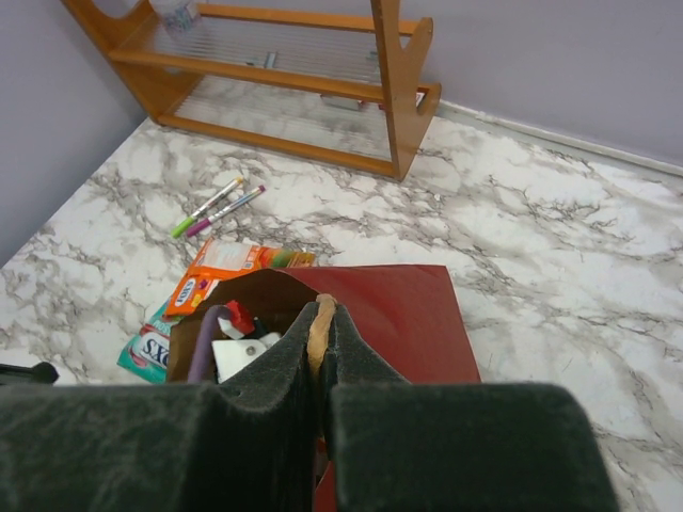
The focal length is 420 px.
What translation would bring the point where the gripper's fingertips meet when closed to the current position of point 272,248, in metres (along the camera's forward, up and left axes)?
(0.464, 0.033, 0.096)

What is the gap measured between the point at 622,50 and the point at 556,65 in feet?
0.25

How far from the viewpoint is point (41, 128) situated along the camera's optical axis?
696 mm

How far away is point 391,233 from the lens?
589 mm

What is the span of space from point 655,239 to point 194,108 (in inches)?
30.57

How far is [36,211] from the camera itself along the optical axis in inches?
29.26

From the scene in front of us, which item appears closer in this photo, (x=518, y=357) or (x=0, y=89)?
(x=518, y=357)

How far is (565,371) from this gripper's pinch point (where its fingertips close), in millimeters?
418

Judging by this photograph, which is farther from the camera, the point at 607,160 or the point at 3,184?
the point at 3,184

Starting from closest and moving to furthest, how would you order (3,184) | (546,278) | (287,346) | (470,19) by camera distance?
(287,346)
(546,278)
(470,19)
(3,184)

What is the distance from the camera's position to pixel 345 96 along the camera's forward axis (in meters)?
0.52

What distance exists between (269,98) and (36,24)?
363mm

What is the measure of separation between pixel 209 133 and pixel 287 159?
0.534ft

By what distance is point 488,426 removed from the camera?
32 millimetres

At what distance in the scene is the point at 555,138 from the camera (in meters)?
0.61

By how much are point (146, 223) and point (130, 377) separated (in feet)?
0.83

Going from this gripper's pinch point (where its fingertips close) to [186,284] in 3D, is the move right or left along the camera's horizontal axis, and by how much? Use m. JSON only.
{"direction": "left", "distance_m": 0.203}

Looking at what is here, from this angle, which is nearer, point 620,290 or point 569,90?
point 620,290

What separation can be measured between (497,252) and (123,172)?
649mm

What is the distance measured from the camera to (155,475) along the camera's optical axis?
3.0 cm

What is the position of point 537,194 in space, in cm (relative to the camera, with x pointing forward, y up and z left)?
(57.6, 8.7, -26.7)

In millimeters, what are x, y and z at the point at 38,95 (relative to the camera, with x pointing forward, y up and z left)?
(673, 264, 494)

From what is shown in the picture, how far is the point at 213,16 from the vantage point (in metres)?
0.65

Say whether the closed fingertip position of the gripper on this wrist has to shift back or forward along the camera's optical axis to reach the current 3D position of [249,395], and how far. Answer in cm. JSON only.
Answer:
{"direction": "back", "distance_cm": 7.8}

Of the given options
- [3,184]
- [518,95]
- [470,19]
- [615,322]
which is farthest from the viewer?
[3,184]

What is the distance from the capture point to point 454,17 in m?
0.57

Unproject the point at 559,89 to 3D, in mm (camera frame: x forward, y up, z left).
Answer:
(571, 232, -297)
